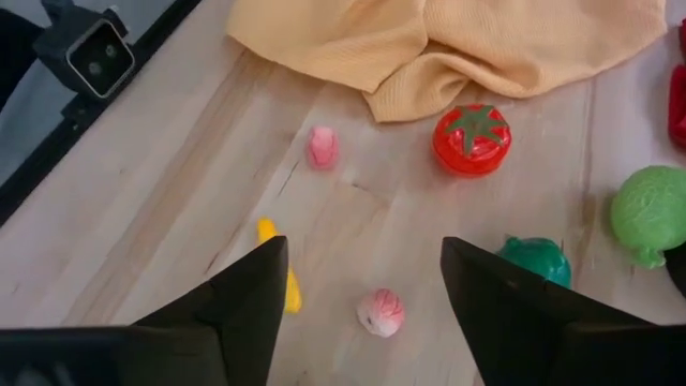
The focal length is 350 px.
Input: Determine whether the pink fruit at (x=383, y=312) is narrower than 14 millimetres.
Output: No
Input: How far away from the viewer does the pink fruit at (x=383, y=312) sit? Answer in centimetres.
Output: Roughly 21.1 centimetres
